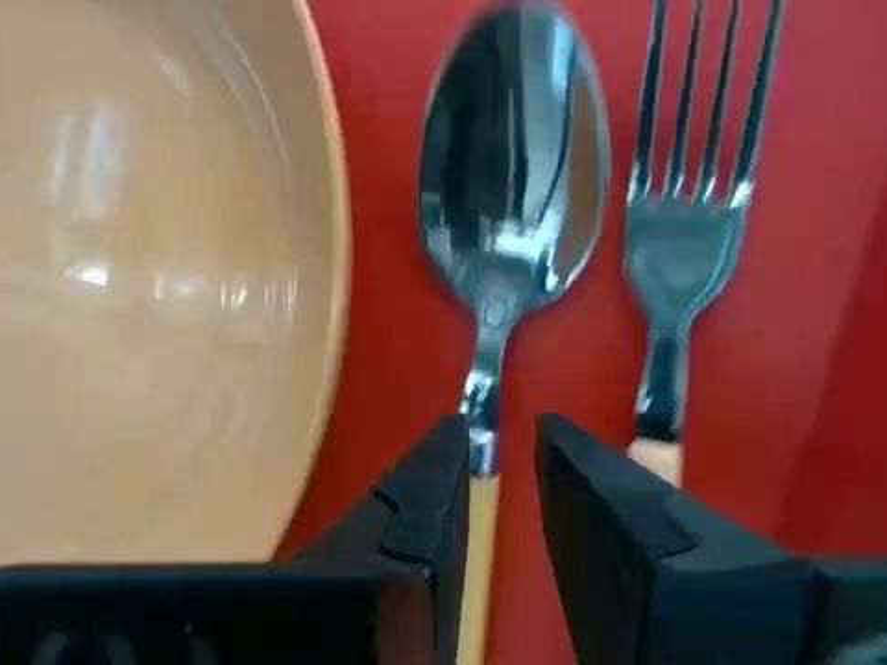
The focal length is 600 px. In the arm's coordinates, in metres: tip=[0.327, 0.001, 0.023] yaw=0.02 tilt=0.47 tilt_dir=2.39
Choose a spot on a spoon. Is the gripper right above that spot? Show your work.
Spoon: at (516, 132)
Going straight down, the gripper lands at: (534, 415)
Error right in the image ≈ -0.002 m
Error up in the image ≈ 0.059 m
Image right, in the arm's axes = (cos(yaw), sin(yaw)) = (cos(0.02), sin(0.02)) = (1.000, 0.020)
Image up, in the arm's axes = (-sin(yaw), cos(yaw)) = (-0.020, 1.000)
Move = error right · image right + error up · image up = -0.002 · (1.000, 0.020) + 0.059 · (-0.020, 1.000) = (-0.003, 0.059) m
Target = tip + move = (0.327, 0.001) + (-0.003, 0.059) = (0.324, 0.060) m
Length of the move = √((-0.003)² + 0.059²) = 0.059 m
Lined up (within 0.02 m)? 0.059 ≥ 0.02, so no
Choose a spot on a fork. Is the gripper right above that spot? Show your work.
Fork: at (684, 228)
Going straight down, the gripper lands at: (534, 415)
Error right in the image ≈ 0.030 m
Error up in the image ≈ 0.039 m
Image right, in the arm's axes = (cos(yaw), sin(yaw)) = (cos(0.02), sin(0.02)) = (1.000, 0.020)
Image up, in the arm's axes = (-sin(yaw), cos(yaw)) = (-0.020, 1.000)
Move = error right · image right + error up · image up = 0.030 · (1.000, 0.020) + 0.039 · (-0.020, 1.000) = (0.029, 0.040) m
Target = tip + move = (0.327, 0.001) + (0.029, 0.040) = (0.356, 0.041) m
Length of the move = √(0.029² + 0.040²) = 0.049 m
Lined up (within 0.02 m)? 0.049 ≥ 0.02, so no
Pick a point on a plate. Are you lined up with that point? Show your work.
Plate: at (100, 218)
Going straight down, the gripper lands at: (534, 415)
Error right in the image ≈ -0.124 m
Error up in the image ≈ 0.049 m
Image right, in the arm's axes = (cos(yaw), sin(yaw)) = (cos(0.02), sin(0.02)) = (1.000, 0.020)
Image up, in the arm's axes = (-sin(yaw), cos(yaw)) = (-0.020, 1.000)
Move = error right · image right + error up · image up = -0.124 · (1.000, 0.020) + 0.049 · (-0.020, 1.000) = (-0.125, 0.047) m
Target = tip + move = (0.327, 0.001) + (-0.125, 0.047) = (0.202, 0.048) m
Length of the move = √((-0.125)² + 0.047²) = 0.134 m
Lined up (within 0.02 m)? 0.134 ≥ 0.02, so no
